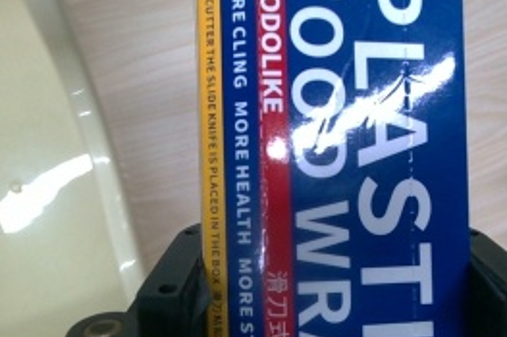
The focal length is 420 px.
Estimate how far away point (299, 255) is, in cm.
8.0
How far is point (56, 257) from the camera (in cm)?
30.5
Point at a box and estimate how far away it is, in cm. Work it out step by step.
Location: (332, 83)
Endpoints: (202, 227), (466, 221)
Size in the image = sqrt((466 - 202)^2 + (227 - 221)^2) = 264 px
True size ≈ 5.2 cm
Depth = focal length * true size / size in the image = 420 * 5.2 / 264 = 8.3 cm
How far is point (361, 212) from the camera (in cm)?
8.1
